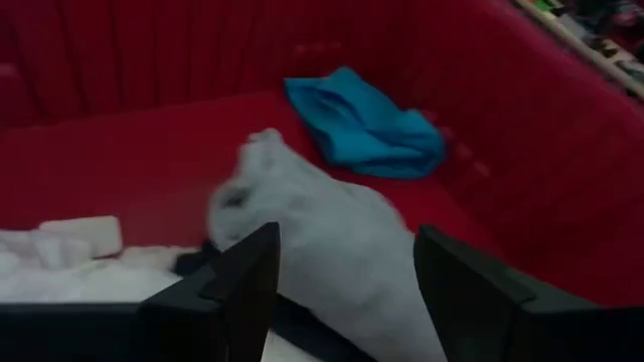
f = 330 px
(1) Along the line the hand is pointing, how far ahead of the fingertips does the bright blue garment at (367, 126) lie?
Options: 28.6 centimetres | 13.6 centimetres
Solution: 28.6 centimetres
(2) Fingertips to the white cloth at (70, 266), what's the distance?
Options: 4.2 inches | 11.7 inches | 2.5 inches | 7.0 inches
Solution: 7.0 inches
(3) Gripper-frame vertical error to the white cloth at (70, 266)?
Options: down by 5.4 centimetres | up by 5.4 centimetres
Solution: down by 5.4 centimetres
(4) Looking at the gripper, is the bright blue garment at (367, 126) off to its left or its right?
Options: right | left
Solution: right
